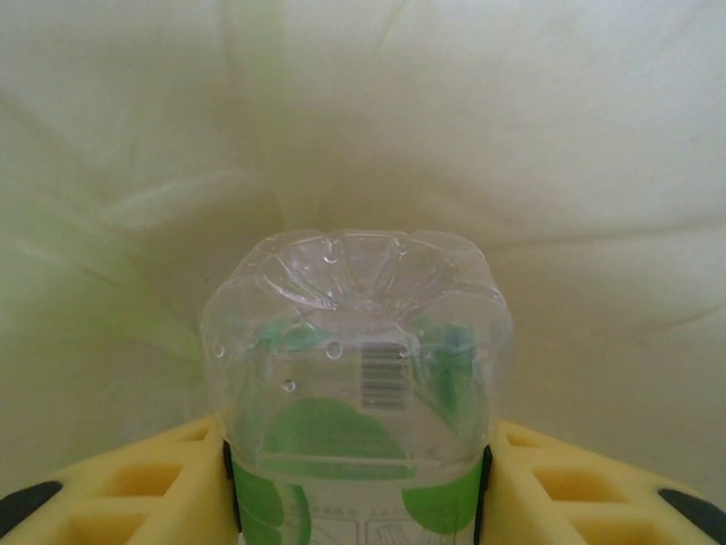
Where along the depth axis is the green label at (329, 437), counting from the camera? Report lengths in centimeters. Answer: roughly 7.0 cm
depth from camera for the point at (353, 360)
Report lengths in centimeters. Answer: roughly 6.9 cm
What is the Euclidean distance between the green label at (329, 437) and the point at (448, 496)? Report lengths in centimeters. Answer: roughly 2.2 cm
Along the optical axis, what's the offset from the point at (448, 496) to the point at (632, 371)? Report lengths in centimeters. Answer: roughly 7.4 cm
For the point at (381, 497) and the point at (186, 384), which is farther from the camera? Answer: the point at (186, 384)
